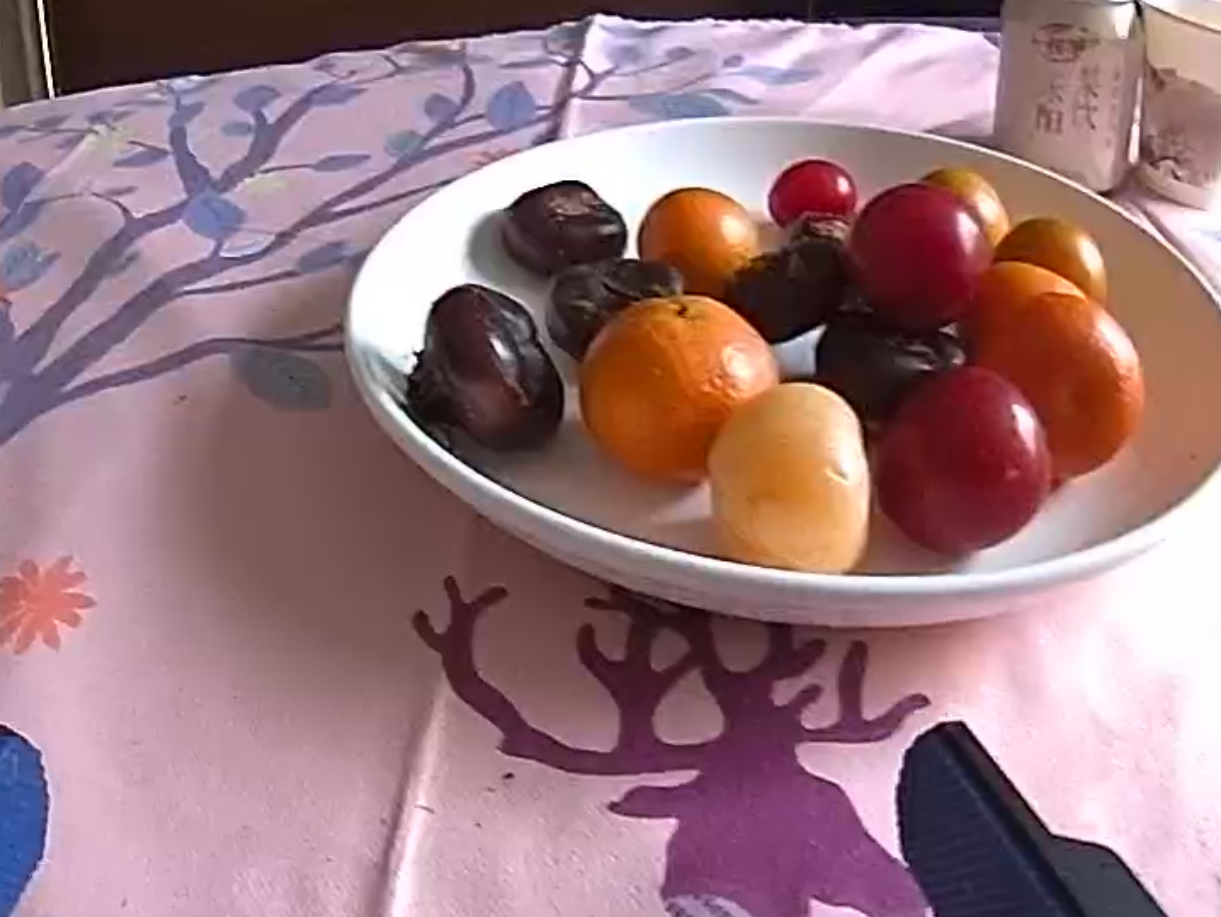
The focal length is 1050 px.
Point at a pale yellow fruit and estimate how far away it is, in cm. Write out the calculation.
Location: (789, 467)
Opposite edges: (708, 478), (868, 478)
Apparent span = 868 - 708 = 160 px
Actual span: about 3.2 cm
Depth = focal length * actual span / apparent span = 1050 * 3.2 / 160 = 21.0 cm
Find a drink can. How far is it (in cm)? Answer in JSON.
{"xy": [1073, 45], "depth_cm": 34.9}
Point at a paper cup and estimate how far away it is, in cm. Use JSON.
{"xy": [1215, 60], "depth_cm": 32.3}
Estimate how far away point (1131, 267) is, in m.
0.284
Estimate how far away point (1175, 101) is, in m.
0.349
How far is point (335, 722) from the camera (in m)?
0.212
